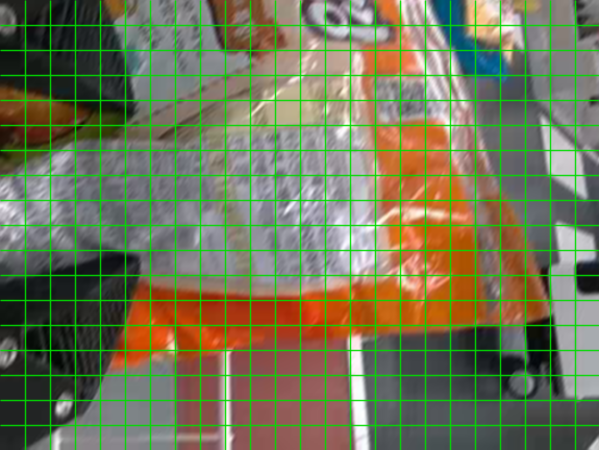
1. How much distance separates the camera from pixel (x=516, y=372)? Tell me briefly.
Judging by eye, pixel (x=516, y=372) is 3.68 metres from the camera.
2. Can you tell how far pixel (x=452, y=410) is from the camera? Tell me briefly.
The camera is separated from pixel (x=452, y=410) by 3.11 metres.
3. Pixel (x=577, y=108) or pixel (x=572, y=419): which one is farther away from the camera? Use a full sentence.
Of pixel (x=577, y=108) and pixel (x=572, y=419), the one sitting further away is pixel (x=577, y=108).
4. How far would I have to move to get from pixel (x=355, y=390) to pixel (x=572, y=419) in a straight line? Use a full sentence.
Measured point to point, pixel (x=355, y=390) and pixel (x=572, y=419) are 3.21 metres apart.
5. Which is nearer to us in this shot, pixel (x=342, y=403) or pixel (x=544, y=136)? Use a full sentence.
Of the two, pixel (x=342, y=403) and pixel (x=544, y=136), the one nearest the camera is pixel (x=342, y=403).
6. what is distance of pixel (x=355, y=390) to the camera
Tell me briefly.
The depth of pixel (x=355, y=390) is 2.40 metres.
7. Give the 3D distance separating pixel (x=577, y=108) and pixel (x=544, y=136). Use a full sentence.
Taking depth into account, pixel (x=577, y=108) and pixel (x=544, y=136) are 1.17 metres apart.
